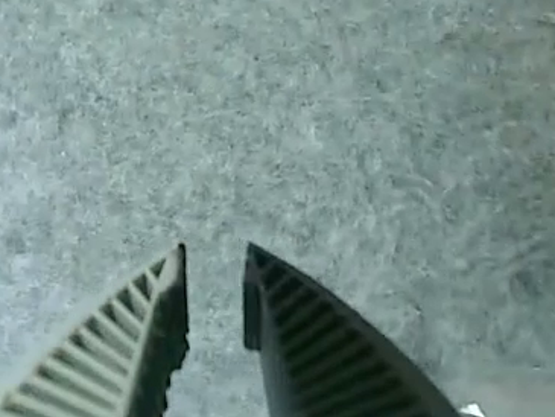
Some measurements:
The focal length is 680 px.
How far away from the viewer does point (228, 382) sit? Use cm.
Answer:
26.5
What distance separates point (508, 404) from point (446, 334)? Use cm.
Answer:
3.4
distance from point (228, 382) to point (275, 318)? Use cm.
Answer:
15.9
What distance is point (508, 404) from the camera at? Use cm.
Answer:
26.3
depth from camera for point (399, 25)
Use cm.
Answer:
27.6
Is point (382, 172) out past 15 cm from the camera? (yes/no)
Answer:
yes
